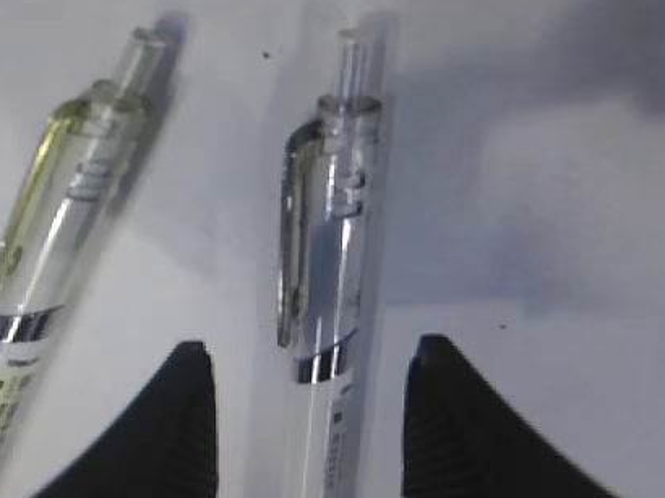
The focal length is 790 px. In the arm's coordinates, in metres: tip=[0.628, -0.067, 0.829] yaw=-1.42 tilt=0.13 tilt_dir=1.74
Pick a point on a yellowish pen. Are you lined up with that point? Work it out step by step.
Yellowish pen: at (34, 305)
Going straight down, the gripper lands at: (315, 292)
Offset right in the picture ≈ -0.051 m
Offset up in the picture ≈ -0.005 m
Picture right, in the arm's axes = (cos(yaw), sin(yaw)) = (cos(-1.42), sin(-1.42)) = (0.150, -0.989)
Picture up, in the arm's axes = (-sin(yaw), cos(yaw)) = (0.989, 0.150)
Move = offset right × picture right + offset up × picture up = -0.051 × (0.150, -0.989) + (-0.005) × (0.989, 0.150) = (-0.013, 0.050) m
New position = tip + move = (0.628, -0.067) + (-0.013, 0.050) = (0.615, -0.017) m
Distance to move = √((-0.013)² + 0.050²) = 0.052 m
Lined up (within 0.02 m)? 0.052 ≥ 0.02, so no
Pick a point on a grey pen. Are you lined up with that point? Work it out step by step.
Grey pen: at (328, 372)
Going straight down, the gripper lands at: (315, 292)
Offset right in the picture ≈ 0.003 m
Offset up in the picture ≈ -0.016 m
Picture right, in the arm's axes = (cos(yaw), sin(yaw)) = (cos(-1.42), sin(-1.42)) = (0.150, -0.989)
Picture up, in the arm's axes = (-sin(yaw), cos(yaw)) = (0.989, 0.150)
Move = offset right × picture right + offset up × picture up = 0.003 × (0.150, -0.989) + (-0.016) × (0.989, 0.150) = (-0.015, -0.005) m
New position = tip + move = (0.628, -0.067) + (-0.015, -0.005) = (0.613, -0.072) m
Distance to move = √((-0.015)² + (-0.005)²) = 0.016 m
Lined up (within 0.02 m)? 0.016 < 0.02, so yes
